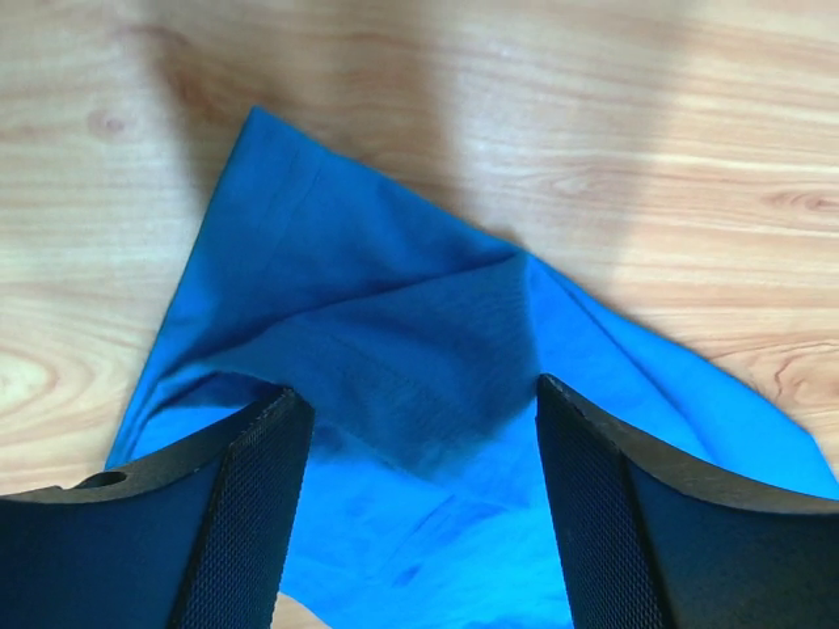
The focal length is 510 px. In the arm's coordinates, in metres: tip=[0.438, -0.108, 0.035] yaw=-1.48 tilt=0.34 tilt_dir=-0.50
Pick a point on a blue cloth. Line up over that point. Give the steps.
Blue cloth: at (331, 285)
Spot straight below the gripper: (423, 384)
Error right in the picture ≈ -0.024 m
Error up in the picture ≈ 0.026 m
Picture right, in the arm's axes = (cos(yaw), sin(yaw)) = (cos(-1.48), sin(-1.48)) = (0.091, -0.996)
Picture up, in the arm's axes = (-sin(yaw), cos(yaw)) = (0.996, 0.091)
Move = error right × picture right + error up × picture up = -0.024 × (0.091, -0.996) + 0.026 × (0.996, 0.091) = (0.024, 0.026) m
Target = tip + move = (0.438, -0.108) + (0.024, 0.026) = (0.462, -0.082) m
Length of the move = √(0.024² + 0.026²) = 0.035 m
Lined up before moving (within 0.02 m)? 0.035 ≥ 0.02, so no
